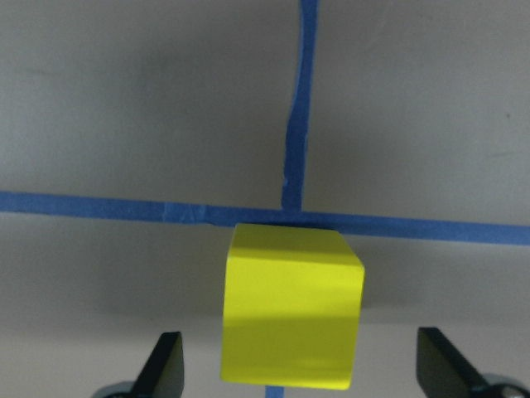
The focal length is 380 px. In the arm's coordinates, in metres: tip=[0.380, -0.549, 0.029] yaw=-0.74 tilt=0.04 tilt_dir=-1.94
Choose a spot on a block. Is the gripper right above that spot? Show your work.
Block: at (290, 307)
Where the gripper would land: (297, 338)
Gap right in the picture ≈ -0.004 m
Gap up in the picture ≈ 0.022 m
Picture right, in the arm's axes = (cos(yaw), sin(yaw)) = (cos(-0.74), sin(-0.74)) = (0.738, -0.674)
Picture up, in the arm's axes = (-sin(yaw), cos(yaw)) = (0.674, 0.738)
Move = gap right * picture right + gap up * picture up = -0.004 * (0.738, -0.674) + 0.022 * (0.674, 0.738) = (0.012, 0.019) m
Target = tip + move = (0.380, -0.549) + (0.012, 0.019) = (0.392, -0.530) m
Length of the move = sqrt(0.012^2 + 0.019^2) = 0.022 m
Lined up (within 0.02 m)? 0.022 >= 0.02, so no
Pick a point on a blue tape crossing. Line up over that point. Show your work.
Blue tape crossing: at (295, 214)
Where the gripper would land: (297, 338)
Gap right in the picture ≈ 0.002 m
Gap up in the picture ≈ 0.047 m
Picture right, in the arm's axes = (cos(yaw), sin(yaw)) = (cos(-0.74), sin(-0.74)) = (0.738, -0.674)
Picture up, in the arm's axes = (-sin(yaw), cos(yaw)) = (0.674, 0.738)
Move = gap right * picture right + gap up * picture up = 0.002 * (0.738, -0.674) + 0.047 * (0.674, 0.738) = (0.033, 0.033) m
Target = tip + move = (0.380, -0.549) + (0.033, 0.033) = (0.413, -0.516) m
Length of the move = sqrt(0.033^2 + 0.033^2) = 0.047 m
Lined up before the move (within 0.02 m)? 0.047 >= 0.02, so no
